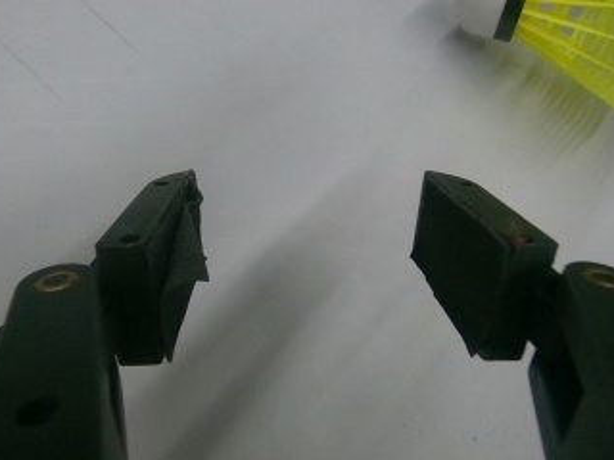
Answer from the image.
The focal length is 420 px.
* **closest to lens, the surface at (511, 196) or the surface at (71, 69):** the surface at (71, 69)
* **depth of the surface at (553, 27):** 14.7 cm
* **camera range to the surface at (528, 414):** 13.9 cm
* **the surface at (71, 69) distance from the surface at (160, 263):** 9.9 cm
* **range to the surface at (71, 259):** 12.3 cm
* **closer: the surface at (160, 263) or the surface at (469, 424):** the surface at (160, 263)
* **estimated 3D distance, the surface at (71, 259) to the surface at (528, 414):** 15.4 cm
